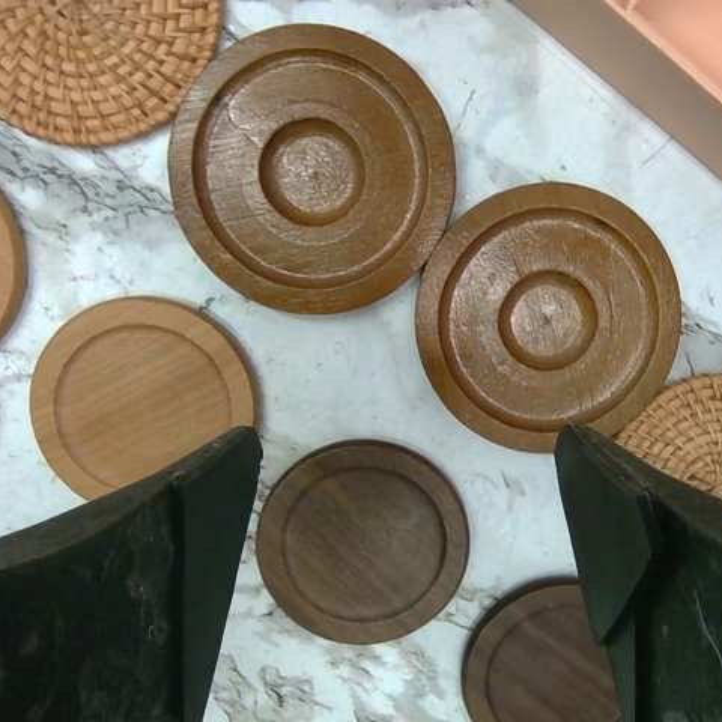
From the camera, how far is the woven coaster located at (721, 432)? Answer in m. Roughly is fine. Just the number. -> 0.25
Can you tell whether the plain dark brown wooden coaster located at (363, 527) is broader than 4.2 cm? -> Yes
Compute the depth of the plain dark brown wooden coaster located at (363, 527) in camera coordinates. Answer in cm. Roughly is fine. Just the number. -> 25
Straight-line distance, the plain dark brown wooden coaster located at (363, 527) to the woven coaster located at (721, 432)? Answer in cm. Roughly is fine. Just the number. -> 16
